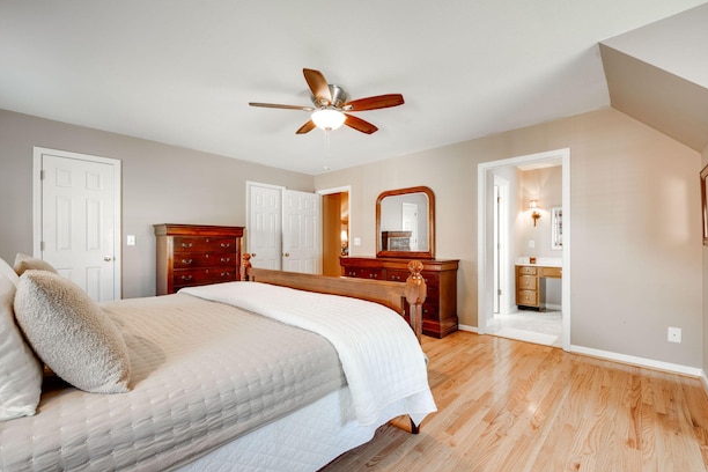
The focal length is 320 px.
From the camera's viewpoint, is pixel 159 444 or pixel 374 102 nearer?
pixel 159 444

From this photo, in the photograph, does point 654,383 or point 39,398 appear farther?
point 654,383

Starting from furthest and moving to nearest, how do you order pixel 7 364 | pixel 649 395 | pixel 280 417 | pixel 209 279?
pixel 209 279 → pixel 649 395 → pixel 280 417 → pixel 7 364

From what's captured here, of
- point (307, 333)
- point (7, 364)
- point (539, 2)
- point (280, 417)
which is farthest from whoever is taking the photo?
point (539, 2)

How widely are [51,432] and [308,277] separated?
1.73m

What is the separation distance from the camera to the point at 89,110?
3.04 metres

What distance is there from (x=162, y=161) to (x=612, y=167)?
16.3 feet

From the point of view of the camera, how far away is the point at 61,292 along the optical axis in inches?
36.8

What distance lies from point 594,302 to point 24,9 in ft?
15.7

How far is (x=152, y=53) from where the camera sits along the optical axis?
7.11 feet

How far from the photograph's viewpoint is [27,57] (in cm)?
218

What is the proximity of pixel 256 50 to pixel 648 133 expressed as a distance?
11.0ft

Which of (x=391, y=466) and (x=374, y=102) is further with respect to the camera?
(x=374, y=102)

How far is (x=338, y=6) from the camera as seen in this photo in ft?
5.80

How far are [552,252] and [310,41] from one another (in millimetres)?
5071

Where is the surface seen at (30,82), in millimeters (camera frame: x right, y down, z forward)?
(-2607, -1234, 2521)

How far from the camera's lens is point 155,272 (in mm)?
3948

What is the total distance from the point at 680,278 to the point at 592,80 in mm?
1803

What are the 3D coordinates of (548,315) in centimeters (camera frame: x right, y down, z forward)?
(294, 120, 483)

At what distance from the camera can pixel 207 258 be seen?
384 cm

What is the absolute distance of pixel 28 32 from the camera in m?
1.94

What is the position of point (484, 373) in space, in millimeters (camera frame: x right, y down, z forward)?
(1098, 1162, 2691)

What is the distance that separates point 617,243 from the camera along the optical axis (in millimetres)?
2980
